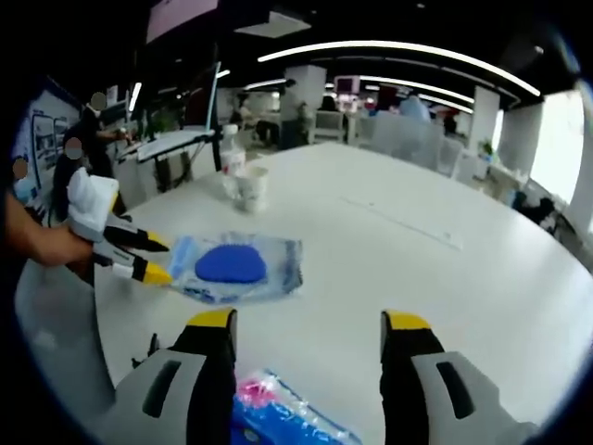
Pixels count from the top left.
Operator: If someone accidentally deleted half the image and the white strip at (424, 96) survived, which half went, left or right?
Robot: Left.
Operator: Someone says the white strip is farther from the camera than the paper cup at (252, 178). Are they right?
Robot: Yes.
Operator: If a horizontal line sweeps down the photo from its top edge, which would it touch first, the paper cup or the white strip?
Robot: The white strip.
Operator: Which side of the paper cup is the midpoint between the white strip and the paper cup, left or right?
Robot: Right.
